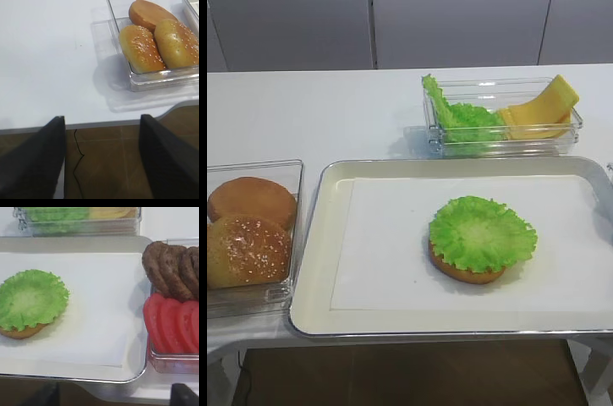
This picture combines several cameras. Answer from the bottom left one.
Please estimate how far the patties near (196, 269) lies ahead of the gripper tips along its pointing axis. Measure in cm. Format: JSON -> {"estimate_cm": 26.9}
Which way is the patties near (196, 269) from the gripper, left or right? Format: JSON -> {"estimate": "right"}
